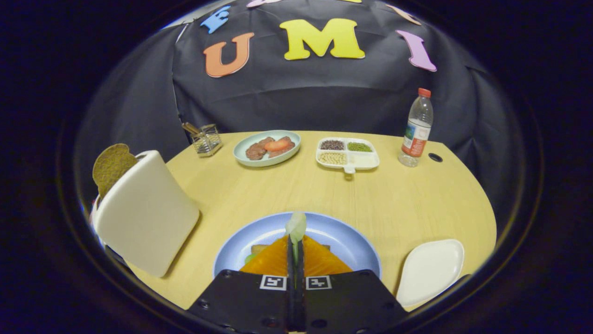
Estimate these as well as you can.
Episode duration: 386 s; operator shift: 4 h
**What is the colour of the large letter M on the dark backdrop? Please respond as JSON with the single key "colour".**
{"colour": "yellow"}

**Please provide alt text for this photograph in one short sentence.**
A gripper reaches over a plate of food on a wooden table set with dishes and a bottle.

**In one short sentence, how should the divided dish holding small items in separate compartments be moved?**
It should be kept level and moved slowly so that the contents of its compartments do not spill or mix.

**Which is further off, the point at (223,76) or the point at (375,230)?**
the point at (223,76)

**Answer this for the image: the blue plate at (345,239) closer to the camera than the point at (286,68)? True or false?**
true

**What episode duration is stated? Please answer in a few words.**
386 s

